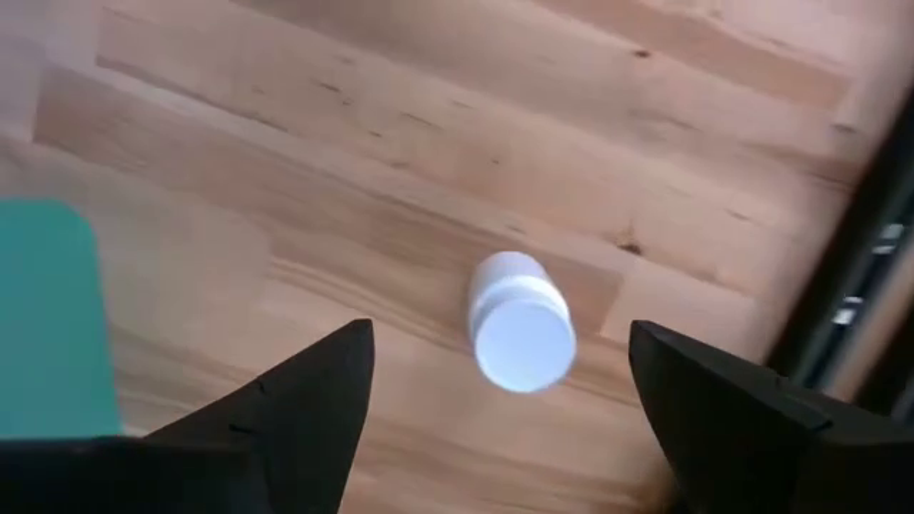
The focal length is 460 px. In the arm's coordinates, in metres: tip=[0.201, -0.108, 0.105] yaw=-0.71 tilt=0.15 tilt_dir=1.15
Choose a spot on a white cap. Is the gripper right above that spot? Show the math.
White cap: pixel (521, 330)
Where the gripper would land: (502, 273)
Offset right in the image ≈ 0.006 m
Offset up in the image ≈ -0.015 m
Image right, in the arm's axes = (cos(yaw), sin(yaw)) = (cos(-0.71), sin(-0.71)) = (0.758, -0.652)
Image up, in the arm's axes = (-sin(yaw), cos(yaw)) = (0.652, 0.758)
Move = offset right * image right + offset up * image up = 0.006 * (0.758, -0.652) + (-0.015) * (0.652, 0.758) = (-0.005, -0.015) m
Target = tip + move = (0.201, -0.108) + (-0.005, -0.015) = (0.196, -0.123) m
Distance to move = sqrt((-0.005)^2 + (-0.015)^2) = 0.016 m
Lined up (within 0.02 m)? 0.016 < 0.02, so yes
